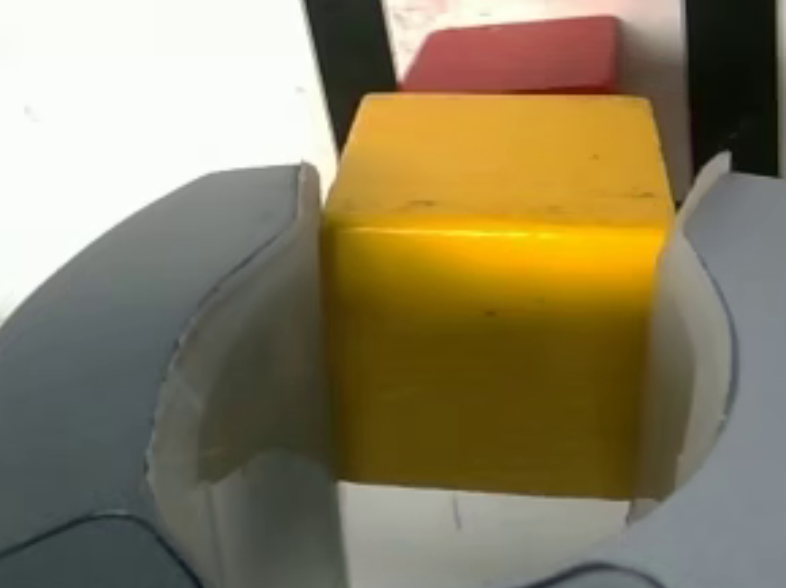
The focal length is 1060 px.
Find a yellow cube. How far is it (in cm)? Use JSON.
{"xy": [494, 226], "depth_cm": 11.3}
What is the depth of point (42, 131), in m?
0.27
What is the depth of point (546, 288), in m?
0.11
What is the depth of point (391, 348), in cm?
12.1
